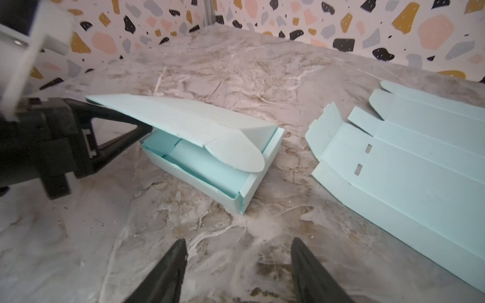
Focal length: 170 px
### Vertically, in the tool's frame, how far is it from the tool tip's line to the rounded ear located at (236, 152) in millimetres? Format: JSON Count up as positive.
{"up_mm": 32}

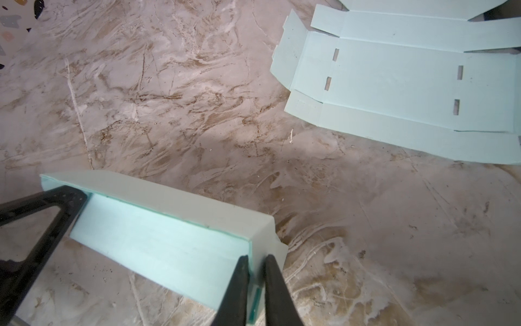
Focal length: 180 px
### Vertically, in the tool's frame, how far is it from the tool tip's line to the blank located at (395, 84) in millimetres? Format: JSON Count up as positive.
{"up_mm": 64}

